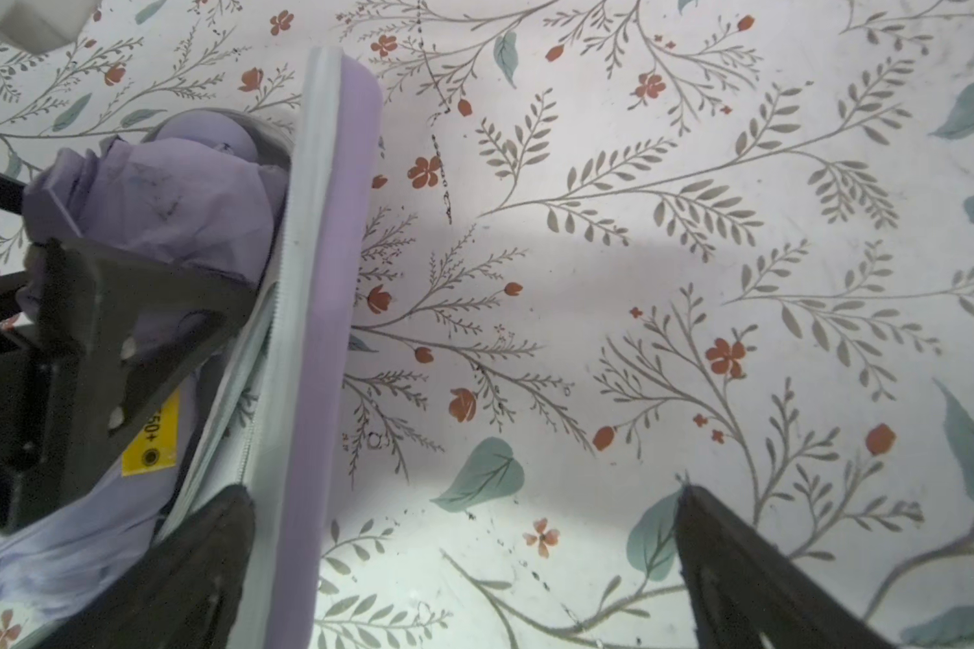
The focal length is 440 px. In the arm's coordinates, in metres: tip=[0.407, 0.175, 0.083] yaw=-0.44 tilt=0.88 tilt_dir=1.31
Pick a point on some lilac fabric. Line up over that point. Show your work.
Lilac fabric: pixel (169, 199)
Spot straight below the gripper: (508, 493)
Offset right in the picture ≈ -0.120 m
Offset up in the picture ≈ 0.096 m
Picture right, in the arm's axes = (cos(yaw), sin(yaw)) = (cos(-0.44), sin(-0.44)) = (0.905, -0.426)
Picture up, in the arm's axes = (-sin(yaw), cos(yaw)) = (0.426, 0.905)
Move = offset right * picture right + offset up * picture up = -0.120 * (0.905, -0.426) + 0.096 * (0.426, 0.905) = (-0.068, 0.138) m
Goal = tip + move = (0.407, 0.175) + (-0.068, 0.138) = (0.339, 0.313) m
Length of the move = sqrt((-0.068)^2 + 0.138^2) = 0.154 m
Lined up before moving (within 0.02 m)? 0.154 >= 0.02, so no
